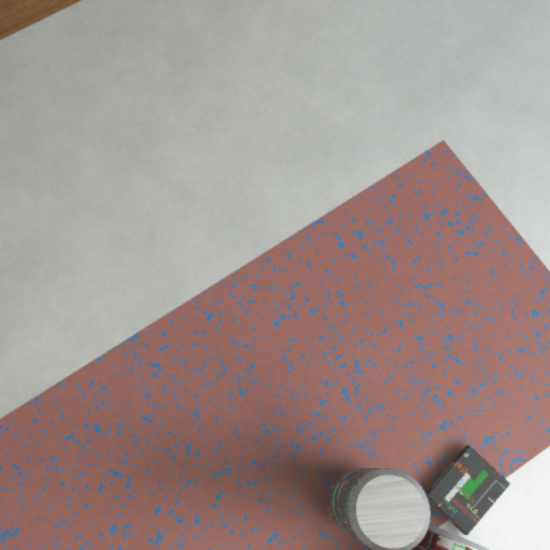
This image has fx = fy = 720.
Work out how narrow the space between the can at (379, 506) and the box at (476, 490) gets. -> 1.0in
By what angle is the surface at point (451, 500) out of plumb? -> 90 degrees
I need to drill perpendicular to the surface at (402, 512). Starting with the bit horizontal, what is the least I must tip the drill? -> 90 degrees
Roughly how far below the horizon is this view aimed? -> 75 degrees
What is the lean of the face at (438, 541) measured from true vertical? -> 51 degrees
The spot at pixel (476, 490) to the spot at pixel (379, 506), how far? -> 6.3in
